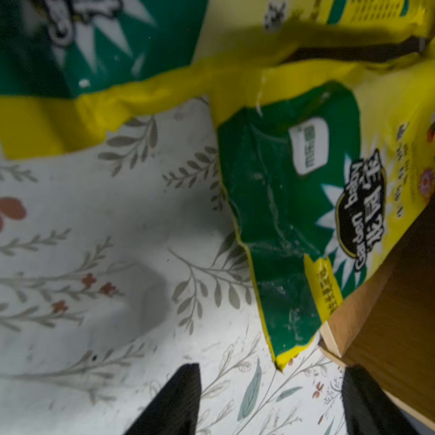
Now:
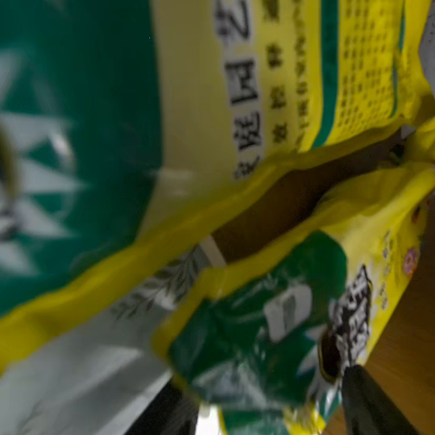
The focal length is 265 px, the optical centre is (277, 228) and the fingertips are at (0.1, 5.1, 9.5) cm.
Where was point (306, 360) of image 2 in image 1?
[324, 218]
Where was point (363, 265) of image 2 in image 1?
[376, 148]
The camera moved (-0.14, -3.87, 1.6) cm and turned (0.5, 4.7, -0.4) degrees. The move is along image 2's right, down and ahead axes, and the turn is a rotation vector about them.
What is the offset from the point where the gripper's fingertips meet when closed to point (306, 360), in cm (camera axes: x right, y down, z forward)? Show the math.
In image 1: (324, 218)
Lens distortion: small
Without the rotation = (324, 218) rotated by (-0.5, -4.7, 0.4) degrees = (302, 221)
Disparity in y = 221 - 360 = -139 px
Pixels from centre = 221 - 228 = -7 px
Depth = (focal length * move down - pixels from centre * move ahead) / disparity = (265 * (-3.87) - (-7) * 1.6) / (-139) = (-1025.55 - (-11.2)) / (-139) = -1014.35 / (-139) = 7.3 cm
Right of the camera: about 0.8 cm
Down from the camera: about 3.4 cm
From the fingertips = (right, down, depth) - fingertips = (0.8, 3.4, 7.3) - (0.1, 5.1, 9.5) = (0.7, -1.7, -2.2) cm
Between the fingers? no
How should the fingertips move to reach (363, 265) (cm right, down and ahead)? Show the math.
In image 1: (376, 148)
Lens distortion: small
Without the rotation = (376, 148) rotated by (-0.5, -4.7, 0.4) degrees = (352, 153)
Disparity in y = 153 - 265 = -112 px
Pixels from centre = 153 - 228 = -75 px
Depth = (focal length * move down - pixels from centre * move ahead) / disparity = (265 * (-3.87) - (-75) * 1.6) / (-112) = (-1025.55 - (-120)) / (-112) = -905.55 / (-112) = 8.1 cm
Right of the camera = (x - centre x) * depth / focal length = (363 - 277) * 8.1 / 265 = 2.6 cm
Down from the camera = (y - centre y) * depth / focal length = (265 - 228) * 8.1 / 265 = 1.1 cm
From the fingertips = (right, down, depth) - fingertips = (2.6, 1.1, 8.1) - (0.1, 5.1, 9.5) = (2.5, -4.0, -1.4) cm
Between the fingers? no
